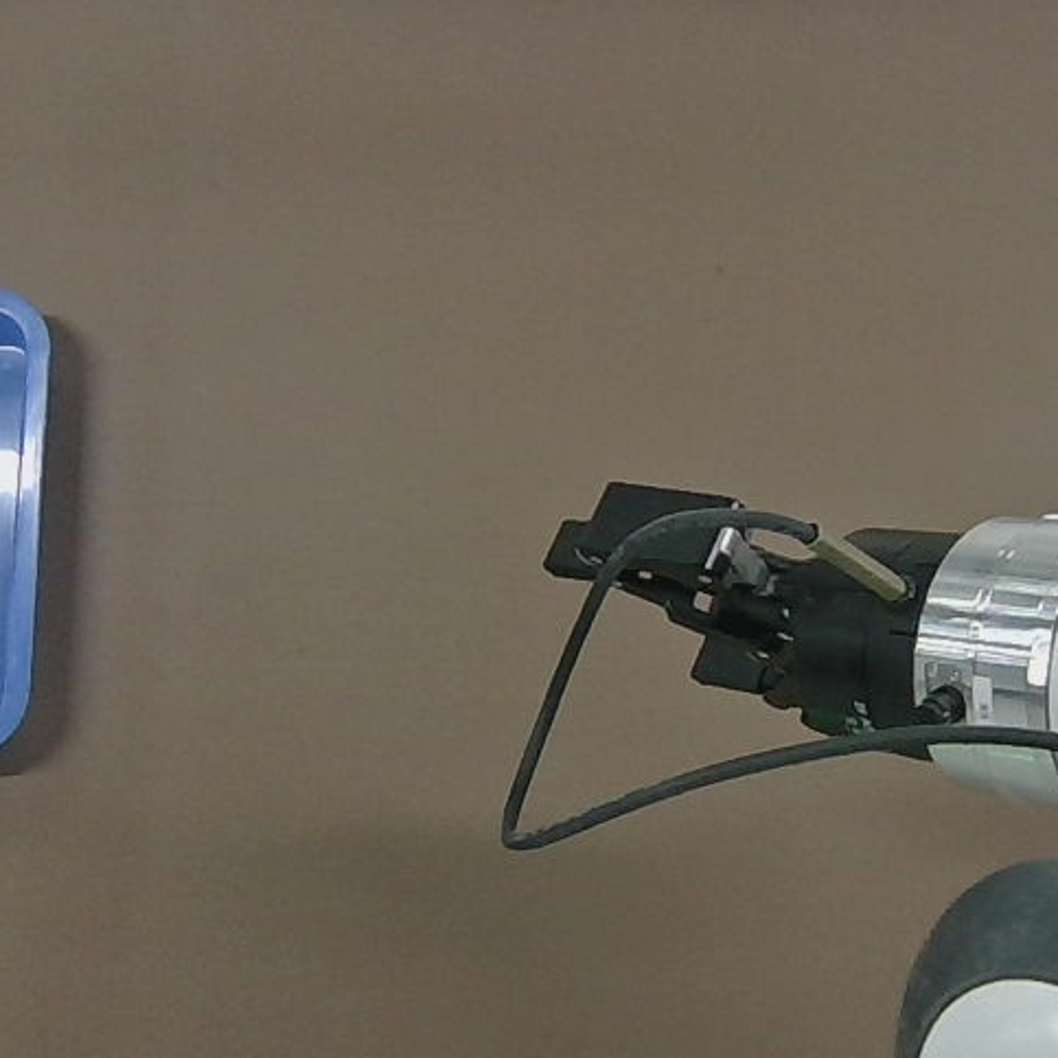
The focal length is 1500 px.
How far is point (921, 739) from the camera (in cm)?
47.7
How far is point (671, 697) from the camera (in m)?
0.869
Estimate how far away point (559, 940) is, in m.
0.849
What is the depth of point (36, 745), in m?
0.852
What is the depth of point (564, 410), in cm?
89.6
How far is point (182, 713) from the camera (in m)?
0.861
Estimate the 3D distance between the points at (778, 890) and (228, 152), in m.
0.553
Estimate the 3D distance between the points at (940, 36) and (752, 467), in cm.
29.7
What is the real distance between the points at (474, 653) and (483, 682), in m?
0.018
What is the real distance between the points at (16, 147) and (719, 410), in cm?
45.4
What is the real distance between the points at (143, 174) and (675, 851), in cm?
51.7
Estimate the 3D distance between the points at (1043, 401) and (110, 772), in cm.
58.4
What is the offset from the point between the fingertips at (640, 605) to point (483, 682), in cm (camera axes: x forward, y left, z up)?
26.4, 10.4, -5.4
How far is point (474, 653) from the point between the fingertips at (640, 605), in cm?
29.3
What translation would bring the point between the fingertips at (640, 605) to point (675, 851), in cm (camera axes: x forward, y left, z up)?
25.6, -0.7, -15.0
